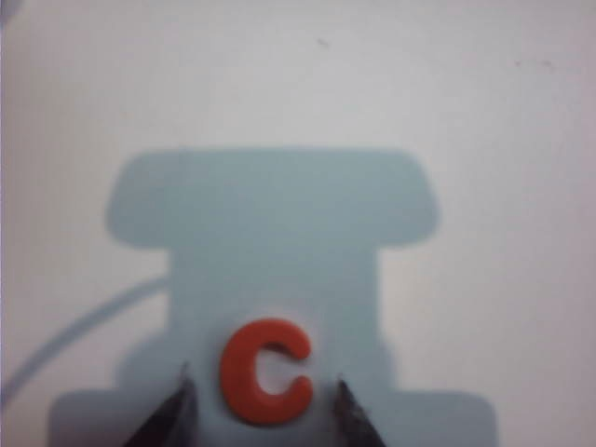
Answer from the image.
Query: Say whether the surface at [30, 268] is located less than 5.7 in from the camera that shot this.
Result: yes
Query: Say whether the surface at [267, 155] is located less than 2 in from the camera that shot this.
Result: no
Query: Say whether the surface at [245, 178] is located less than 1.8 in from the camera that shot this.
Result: no
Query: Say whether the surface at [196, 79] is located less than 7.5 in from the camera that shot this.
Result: yes
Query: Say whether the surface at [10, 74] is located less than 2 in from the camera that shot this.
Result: no
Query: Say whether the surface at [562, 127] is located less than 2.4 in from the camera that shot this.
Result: no
